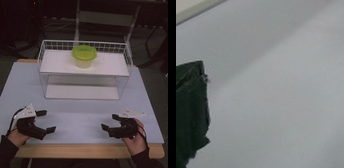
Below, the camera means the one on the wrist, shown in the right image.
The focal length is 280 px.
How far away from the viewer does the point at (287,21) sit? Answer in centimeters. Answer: Roughly 28.7 centimeters.
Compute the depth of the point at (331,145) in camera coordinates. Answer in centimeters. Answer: Depth: 19.8 centimeters.
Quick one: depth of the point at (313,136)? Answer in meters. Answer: I'd say 0.202 meters.
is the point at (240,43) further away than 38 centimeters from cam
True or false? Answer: False.
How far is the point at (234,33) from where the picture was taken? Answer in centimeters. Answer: Roughly 26.8 centimeters from the viewpoint.
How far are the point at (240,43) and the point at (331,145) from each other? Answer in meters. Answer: About 0.123 meters apart.
